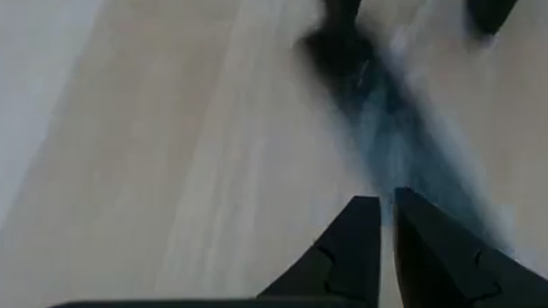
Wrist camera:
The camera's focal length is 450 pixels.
**Question:** How far does the camera sit from pixel (412, 157)?
**Answer:** roughly 13.6cm

**Question:** i need the depth for pixel (21, 111)
**Answer:** roughly 15.1cm

**Question:** depth from camera for pixel (172, 279)
**Answer:** roughly 12.8cm

**Question:** pixel (6, 267) further than 6cm from cam
**Answer:** yes

**Question:** Please report the distance between the lens and pixel (246, 28).
**Answer:** roughly 15.7cm

